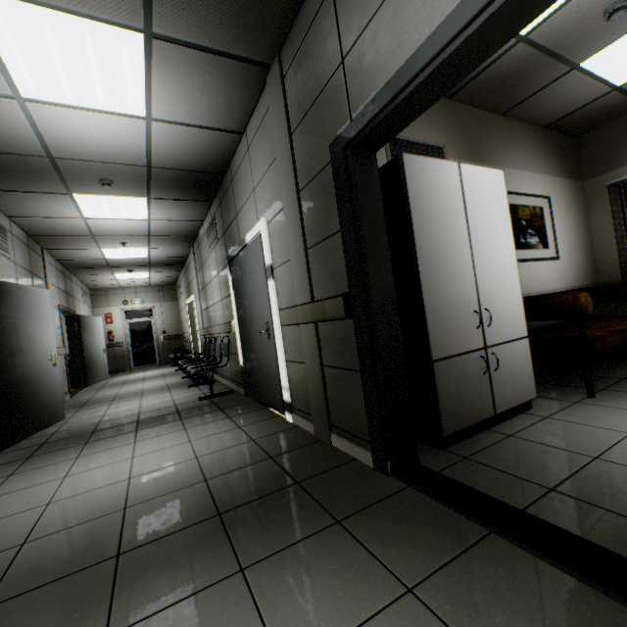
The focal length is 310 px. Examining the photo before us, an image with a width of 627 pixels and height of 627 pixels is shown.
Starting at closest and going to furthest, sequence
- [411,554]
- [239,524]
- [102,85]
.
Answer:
[411,554], [239,524], [102,85]

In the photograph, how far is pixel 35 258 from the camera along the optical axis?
6082 mm

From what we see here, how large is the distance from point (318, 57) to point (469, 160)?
2.31m

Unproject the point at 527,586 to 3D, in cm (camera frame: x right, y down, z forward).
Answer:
(76, 97, 111)

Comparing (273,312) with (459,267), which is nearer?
(459,267)

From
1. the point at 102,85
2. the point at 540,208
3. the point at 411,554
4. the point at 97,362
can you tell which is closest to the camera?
the point at 411,554

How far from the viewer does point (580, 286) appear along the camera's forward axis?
182 inches

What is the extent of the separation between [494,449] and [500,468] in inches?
10.6

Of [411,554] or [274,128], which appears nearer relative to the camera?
[411,554]

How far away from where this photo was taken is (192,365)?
6023mm

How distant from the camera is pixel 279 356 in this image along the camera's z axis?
338cm

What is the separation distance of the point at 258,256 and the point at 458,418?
2.60 m

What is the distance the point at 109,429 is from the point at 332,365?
10.9 feet

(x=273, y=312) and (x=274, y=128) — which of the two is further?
(x=273, y=312)

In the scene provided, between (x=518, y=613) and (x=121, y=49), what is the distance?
3.94m

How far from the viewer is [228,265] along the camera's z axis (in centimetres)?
488

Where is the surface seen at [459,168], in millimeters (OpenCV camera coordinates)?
(1163, -1148, 2490)

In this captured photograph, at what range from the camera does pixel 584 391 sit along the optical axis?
3016mm

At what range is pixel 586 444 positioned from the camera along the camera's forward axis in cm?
203

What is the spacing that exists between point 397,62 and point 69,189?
15.7 ft

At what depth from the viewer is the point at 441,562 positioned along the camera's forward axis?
1.26m

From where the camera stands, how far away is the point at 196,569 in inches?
55.4

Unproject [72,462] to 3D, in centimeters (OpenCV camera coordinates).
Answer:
(-229, 142, 298)
